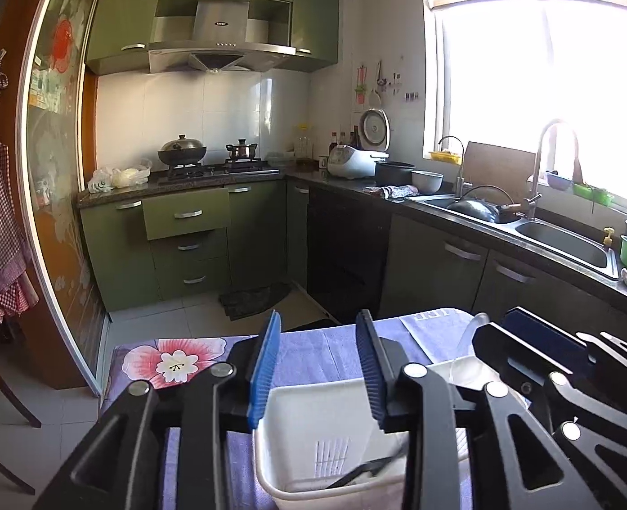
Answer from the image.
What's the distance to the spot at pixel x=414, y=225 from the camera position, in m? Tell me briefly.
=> From the viewpoint of this photo, the spot at pixel x=414, y=225 is 0.886 meters away.
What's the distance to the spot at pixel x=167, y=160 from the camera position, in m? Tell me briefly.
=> From the viewpoint of this photo, the spot at pixel x=167, y=160 is 1.458 meters away.
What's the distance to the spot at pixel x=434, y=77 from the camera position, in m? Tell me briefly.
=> From the viewpoint of this photo, the spot at pixel x=434, y=77 is 1.250 meters away.
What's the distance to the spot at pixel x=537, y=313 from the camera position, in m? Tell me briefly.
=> From the viewpoint of this photo, the spot at pixel x=537, y=313 is 0.537 meters away.
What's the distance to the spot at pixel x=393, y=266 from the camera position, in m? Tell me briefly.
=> From the viewpoint of this photo, the spot at pixel x=393, y=266 is 1.017 meters away.
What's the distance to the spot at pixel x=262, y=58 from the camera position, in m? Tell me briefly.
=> From the viewpoint of this photo, the spot at pixel x=262, y=58 is 1.505 meters away.
